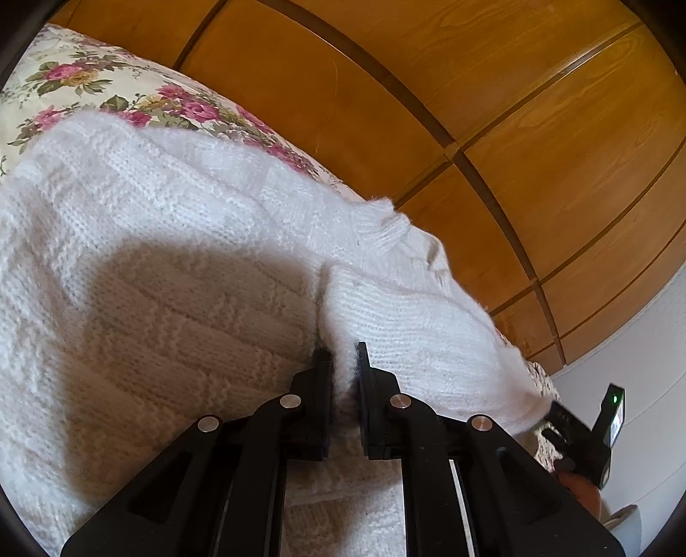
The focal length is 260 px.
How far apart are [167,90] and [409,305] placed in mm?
259

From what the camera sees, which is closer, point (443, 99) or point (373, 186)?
point (443, 99)

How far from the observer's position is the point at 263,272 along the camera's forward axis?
12.6cm

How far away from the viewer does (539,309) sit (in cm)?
55.4

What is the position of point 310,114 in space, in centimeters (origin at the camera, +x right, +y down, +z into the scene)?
(-4.3, -22.0, 28.9)

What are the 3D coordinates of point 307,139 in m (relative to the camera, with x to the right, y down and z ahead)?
(-0.048, -0.194, 0.313)

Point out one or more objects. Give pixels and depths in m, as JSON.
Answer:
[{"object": "white knitted sweater", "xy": [172, 240], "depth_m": 0.095}]

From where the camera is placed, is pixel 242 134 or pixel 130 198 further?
pixel 242 134

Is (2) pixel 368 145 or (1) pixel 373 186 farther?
(1) pixel 373 186

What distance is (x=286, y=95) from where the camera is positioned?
0.269 metres

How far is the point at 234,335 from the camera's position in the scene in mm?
96

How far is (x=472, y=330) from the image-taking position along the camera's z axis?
22.7 cm

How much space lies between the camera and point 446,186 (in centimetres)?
35.5

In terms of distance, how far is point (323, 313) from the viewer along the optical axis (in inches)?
5.11

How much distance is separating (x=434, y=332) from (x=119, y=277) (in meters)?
0.194

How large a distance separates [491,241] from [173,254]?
0.475 m

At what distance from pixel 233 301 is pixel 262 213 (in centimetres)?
5.5

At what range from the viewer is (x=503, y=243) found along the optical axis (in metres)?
0.420
